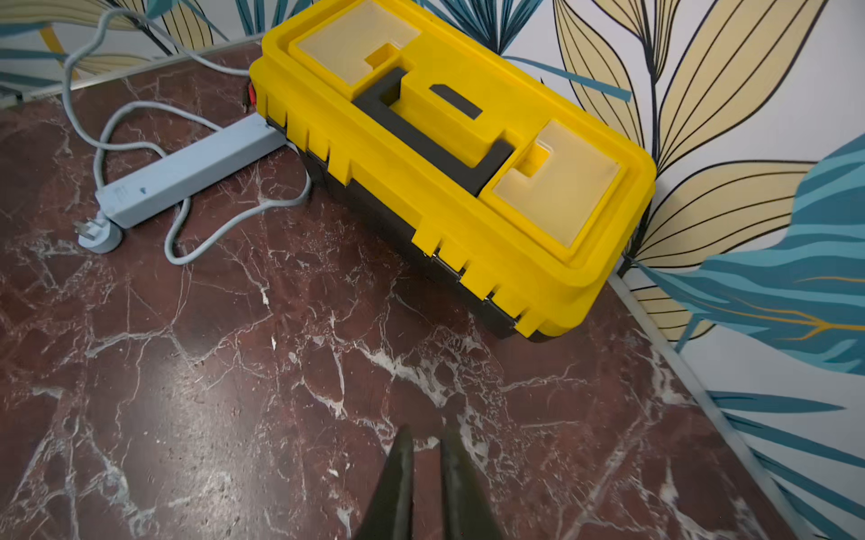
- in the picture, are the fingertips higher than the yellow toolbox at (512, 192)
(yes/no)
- No
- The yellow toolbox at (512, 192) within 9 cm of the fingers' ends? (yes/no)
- No
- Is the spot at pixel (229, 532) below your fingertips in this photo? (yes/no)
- Yes
